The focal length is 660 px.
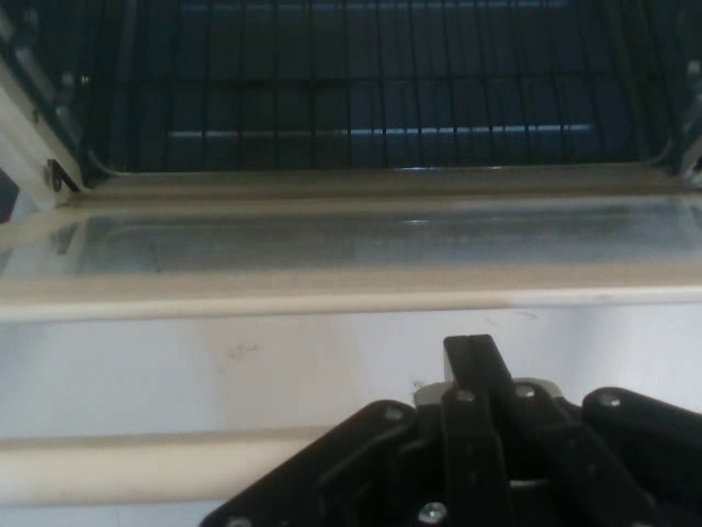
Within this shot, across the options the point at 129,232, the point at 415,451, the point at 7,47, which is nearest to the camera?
the point at 415,451

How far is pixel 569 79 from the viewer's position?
484 millimetres

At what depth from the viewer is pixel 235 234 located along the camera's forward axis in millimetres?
443

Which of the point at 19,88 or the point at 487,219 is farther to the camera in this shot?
the point at 487,219

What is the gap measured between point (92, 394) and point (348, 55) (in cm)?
28.9

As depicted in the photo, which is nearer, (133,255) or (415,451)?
(415,451)

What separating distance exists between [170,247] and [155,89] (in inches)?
4.58

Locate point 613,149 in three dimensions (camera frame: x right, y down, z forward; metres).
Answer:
(0.183, -0.079, 0.466)

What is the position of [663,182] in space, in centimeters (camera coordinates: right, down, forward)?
(20.9, -5.4, 44.9)

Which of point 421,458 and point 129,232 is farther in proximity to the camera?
point 129,232

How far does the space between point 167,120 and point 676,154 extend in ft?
1.13

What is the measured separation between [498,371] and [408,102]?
0.35 meters

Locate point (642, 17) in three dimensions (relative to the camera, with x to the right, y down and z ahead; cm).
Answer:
(21.1, -17.9, 48.7)

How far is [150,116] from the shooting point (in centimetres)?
45.9

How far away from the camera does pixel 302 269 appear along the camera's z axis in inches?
17.17

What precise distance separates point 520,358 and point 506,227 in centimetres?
9.0

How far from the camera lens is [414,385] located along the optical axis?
411 mm

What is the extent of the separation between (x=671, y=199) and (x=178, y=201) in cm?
32.6

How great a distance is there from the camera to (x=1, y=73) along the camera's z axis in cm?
31.8

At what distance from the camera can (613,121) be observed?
0.47 meters

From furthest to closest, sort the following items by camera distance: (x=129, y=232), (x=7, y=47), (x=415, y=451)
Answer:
(x=129, y=232) → (x=7, y=47) → (x=415, y=451)

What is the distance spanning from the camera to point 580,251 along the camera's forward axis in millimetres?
446

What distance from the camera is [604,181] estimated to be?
1.458ft
